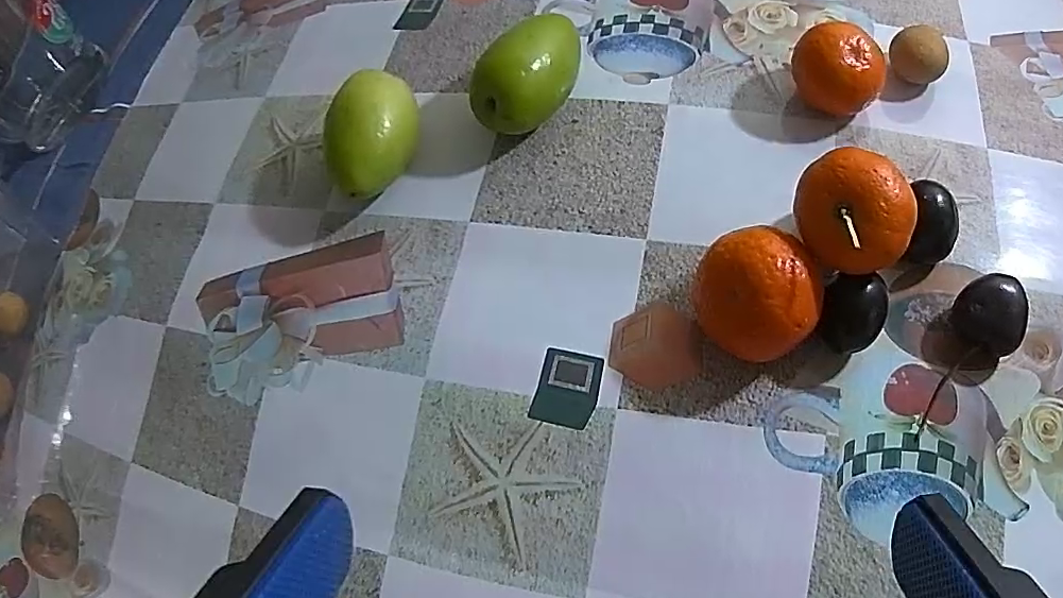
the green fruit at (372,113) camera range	0.223m.
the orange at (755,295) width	0.038m.
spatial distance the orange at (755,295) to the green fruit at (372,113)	0.153m.
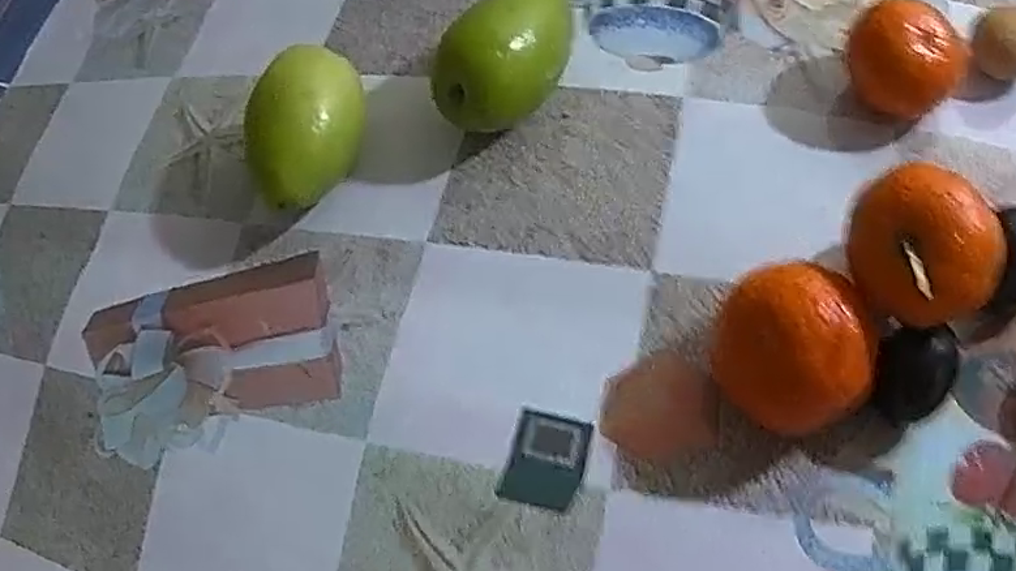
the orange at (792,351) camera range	0.171m.
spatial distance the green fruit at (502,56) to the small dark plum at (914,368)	0.138m.
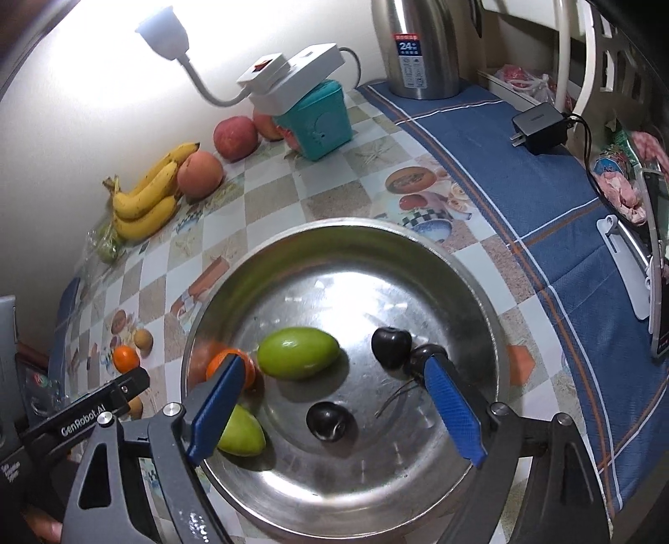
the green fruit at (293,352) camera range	0.159m.
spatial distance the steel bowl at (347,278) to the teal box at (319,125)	0.184m.
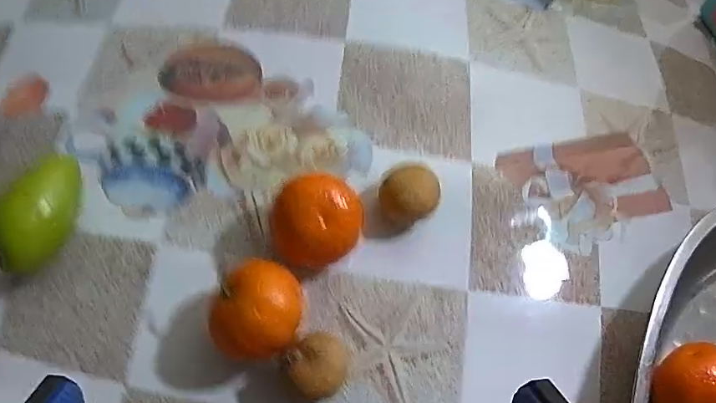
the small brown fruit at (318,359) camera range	0.174m.
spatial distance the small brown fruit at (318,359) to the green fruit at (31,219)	0.124m.
